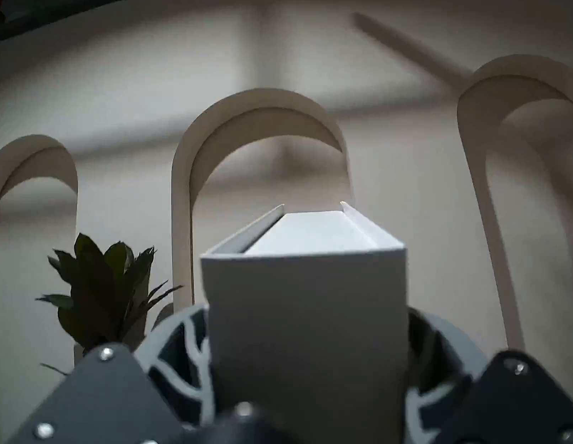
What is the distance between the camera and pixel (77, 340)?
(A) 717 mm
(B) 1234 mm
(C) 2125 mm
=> (B)
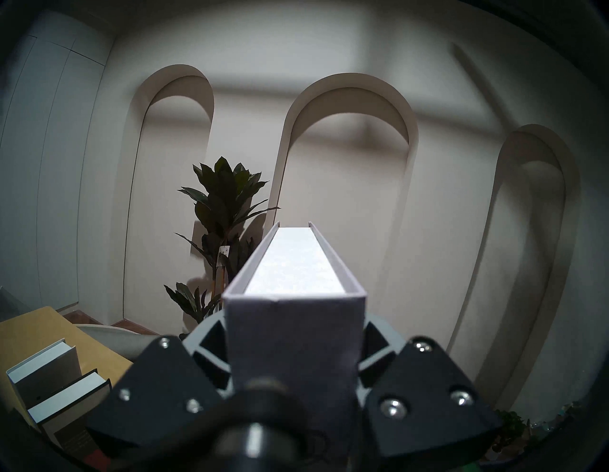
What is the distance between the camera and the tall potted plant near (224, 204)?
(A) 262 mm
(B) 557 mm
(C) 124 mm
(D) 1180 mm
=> (D)
